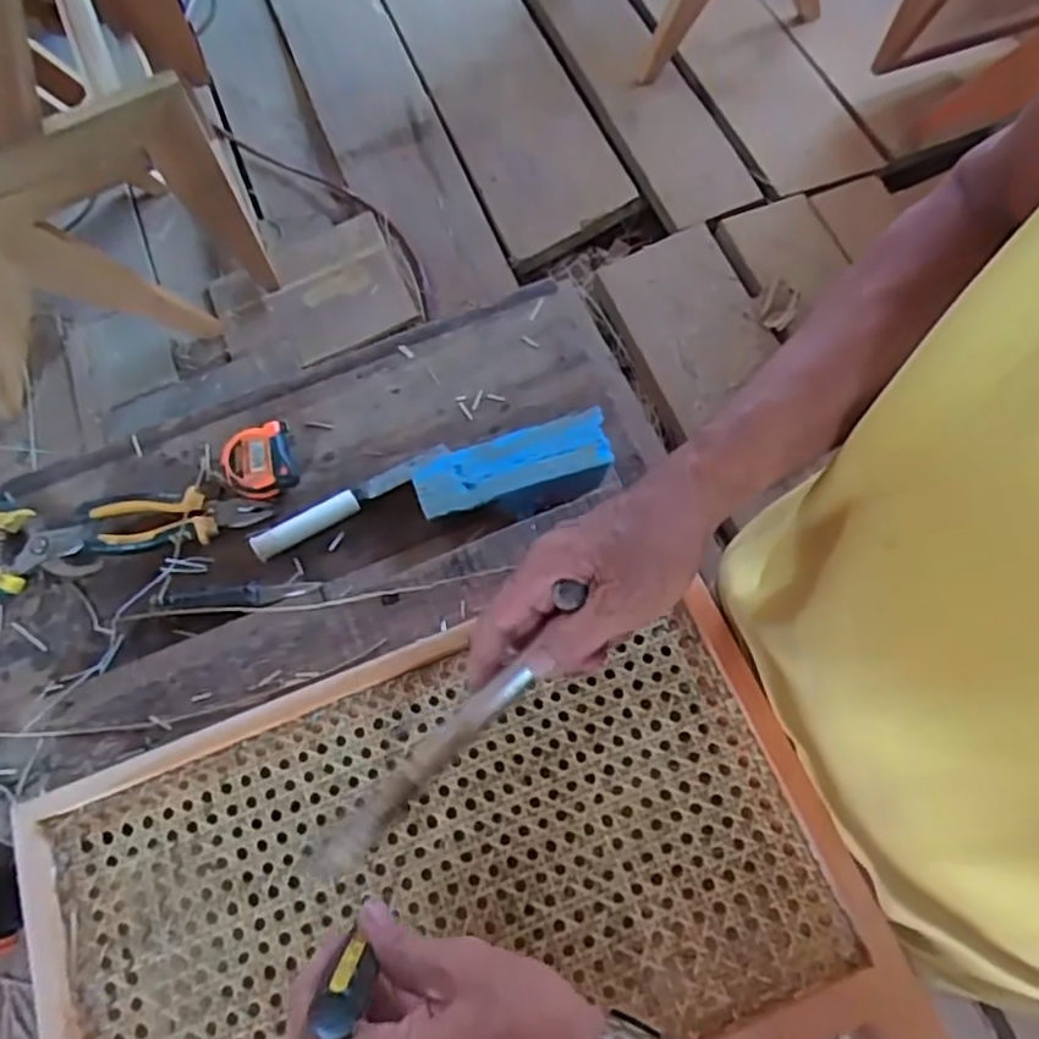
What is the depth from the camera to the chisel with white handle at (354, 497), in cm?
67.5
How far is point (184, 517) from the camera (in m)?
0.657
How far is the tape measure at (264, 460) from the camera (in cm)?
67.9
